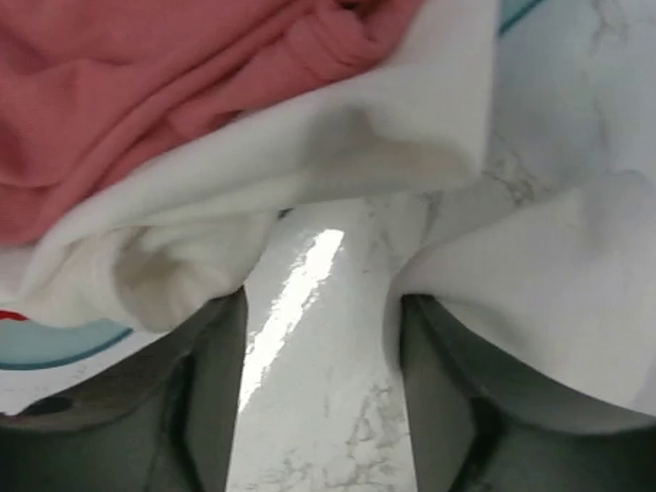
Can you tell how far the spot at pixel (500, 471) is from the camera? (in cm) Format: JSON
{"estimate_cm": 6}
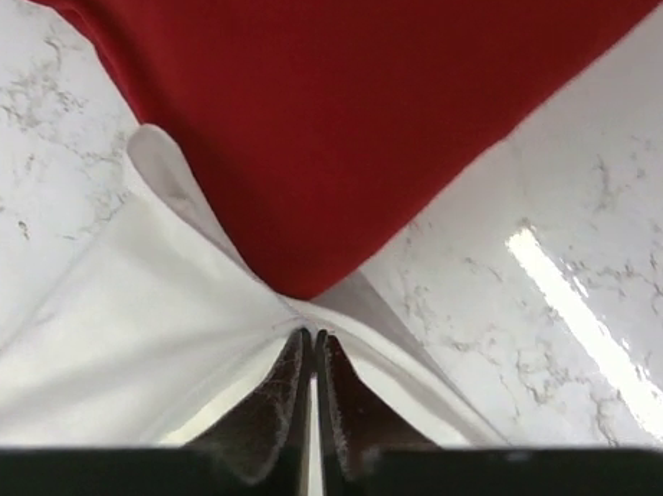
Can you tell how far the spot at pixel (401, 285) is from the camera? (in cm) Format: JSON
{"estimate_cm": 22}
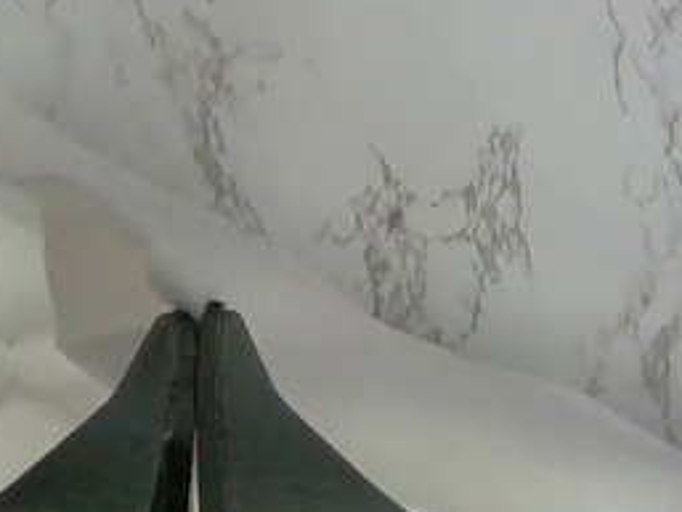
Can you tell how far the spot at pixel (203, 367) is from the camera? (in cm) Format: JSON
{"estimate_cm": 12}
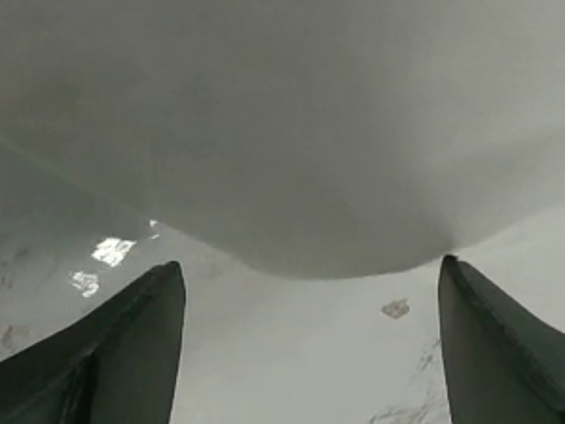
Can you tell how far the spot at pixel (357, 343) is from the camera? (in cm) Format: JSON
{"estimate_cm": 21}
